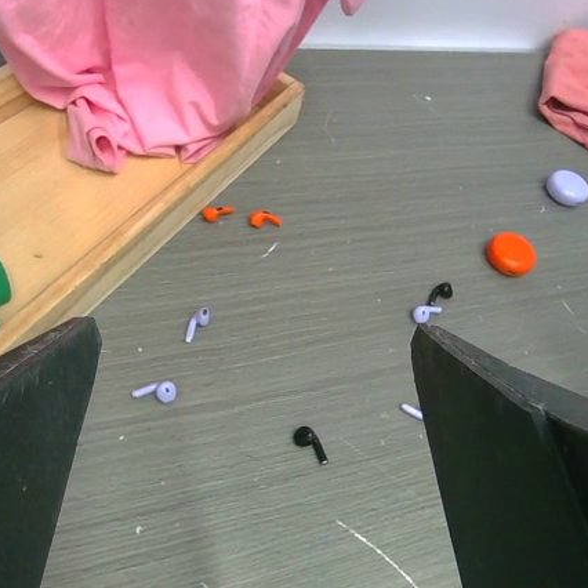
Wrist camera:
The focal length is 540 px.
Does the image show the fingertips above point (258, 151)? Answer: no
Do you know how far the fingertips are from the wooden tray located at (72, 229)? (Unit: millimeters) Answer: 383 mm
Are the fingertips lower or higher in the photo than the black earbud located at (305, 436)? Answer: higher
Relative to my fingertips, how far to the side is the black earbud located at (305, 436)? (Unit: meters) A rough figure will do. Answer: 0.04 m right
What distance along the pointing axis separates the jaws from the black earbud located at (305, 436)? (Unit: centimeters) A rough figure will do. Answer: 8 cm
